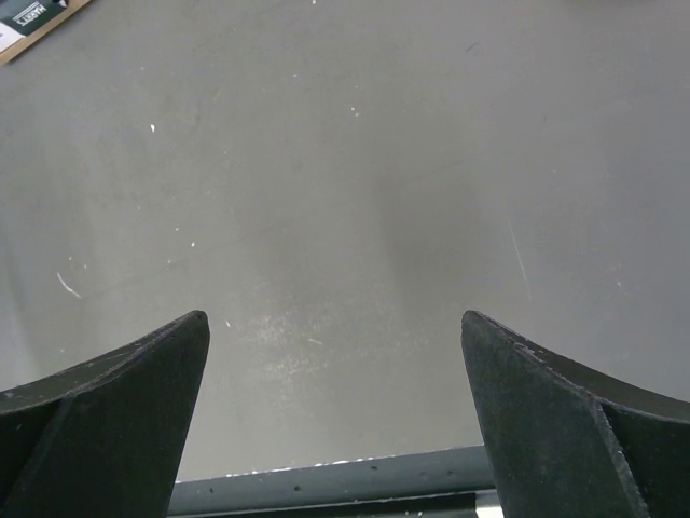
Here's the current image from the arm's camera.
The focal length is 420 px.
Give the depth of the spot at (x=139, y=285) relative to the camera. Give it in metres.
approximately 0.372 m
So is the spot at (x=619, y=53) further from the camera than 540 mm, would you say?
no
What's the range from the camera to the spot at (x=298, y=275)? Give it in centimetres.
approximately 31.6 cm
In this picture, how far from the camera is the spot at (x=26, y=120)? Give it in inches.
approximately 16.2 in
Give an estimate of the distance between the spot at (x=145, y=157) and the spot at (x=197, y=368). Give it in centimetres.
approximately 28.5 cm
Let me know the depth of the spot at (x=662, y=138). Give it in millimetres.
approximately 231 mm
